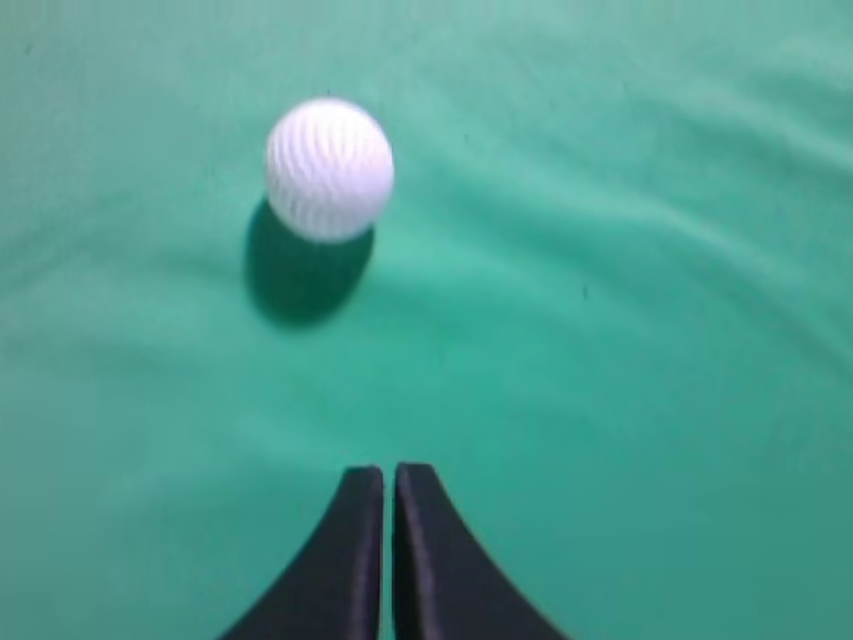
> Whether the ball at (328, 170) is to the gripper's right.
No
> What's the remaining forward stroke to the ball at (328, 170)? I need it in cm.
11.0
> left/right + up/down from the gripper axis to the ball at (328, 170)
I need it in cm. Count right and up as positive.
(-1.8, 4.1)
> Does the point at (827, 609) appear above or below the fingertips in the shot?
Below
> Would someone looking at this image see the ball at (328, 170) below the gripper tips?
No
